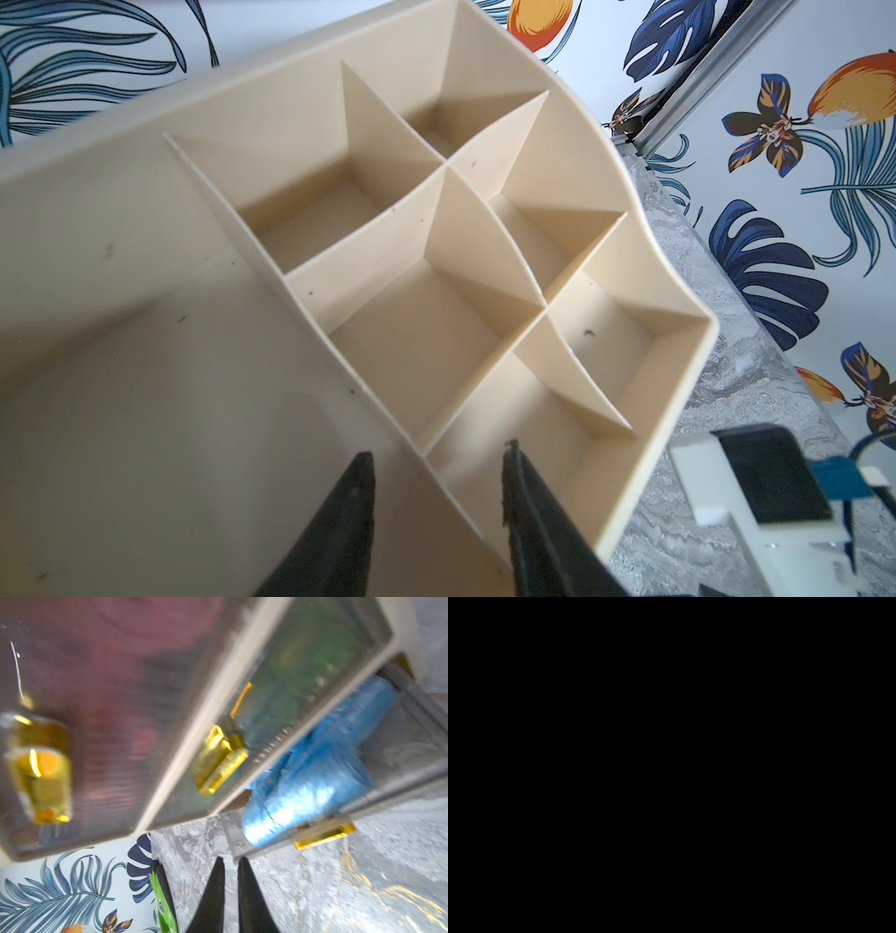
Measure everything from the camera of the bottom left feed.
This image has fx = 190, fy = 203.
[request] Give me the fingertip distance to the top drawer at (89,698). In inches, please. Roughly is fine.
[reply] 4
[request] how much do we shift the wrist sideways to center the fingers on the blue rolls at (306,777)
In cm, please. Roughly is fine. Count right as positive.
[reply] +5
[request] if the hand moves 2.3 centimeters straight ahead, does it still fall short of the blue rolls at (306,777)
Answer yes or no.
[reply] Yes.
